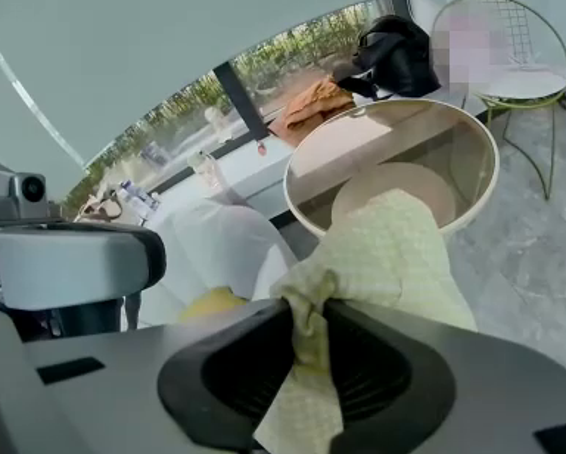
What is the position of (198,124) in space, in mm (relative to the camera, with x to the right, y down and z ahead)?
(-549, -627, 1266)

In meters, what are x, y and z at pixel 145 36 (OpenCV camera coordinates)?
(-0.554, -0.693, 0.590)

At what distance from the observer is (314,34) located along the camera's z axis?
2.822ft

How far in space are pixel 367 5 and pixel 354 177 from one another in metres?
0.962

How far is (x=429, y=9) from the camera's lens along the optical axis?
53.5 centimetres

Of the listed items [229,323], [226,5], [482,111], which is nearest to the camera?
[229,323]

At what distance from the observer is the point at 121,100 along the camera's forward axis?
29.60 inches

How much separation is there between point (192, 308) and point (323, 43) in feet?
4.648

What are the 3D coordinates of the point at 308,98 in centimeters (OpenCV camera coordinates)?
(10.2, -54.0, 82.4)

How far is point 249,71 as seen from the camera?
0.934 meters

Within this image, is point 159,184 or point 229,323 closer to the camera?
point 229,323

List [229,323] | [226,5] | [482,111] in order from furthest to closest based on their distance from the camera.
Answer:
[482,111] → [226,5] → [229,323]

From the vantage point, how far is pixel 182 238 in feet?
2.864

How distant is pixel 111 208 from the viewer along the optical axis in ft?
3.352

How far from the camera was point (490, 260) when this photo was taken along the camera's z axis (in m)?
0.616

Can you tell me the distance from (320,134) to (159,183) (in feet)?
3.148

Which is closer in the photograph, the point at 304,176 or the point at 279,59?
the point at 304,176

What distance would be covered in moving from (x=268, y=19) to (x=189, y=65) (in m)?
0.363

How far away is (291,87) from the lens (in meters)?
1.050

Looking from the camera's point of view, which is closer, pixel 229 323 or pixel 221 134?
pixel 229 323

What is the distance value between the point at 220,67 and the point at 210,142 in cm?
49.8

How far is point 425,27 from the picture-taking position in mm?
622

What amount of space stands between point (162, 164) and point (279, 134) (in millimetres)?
894
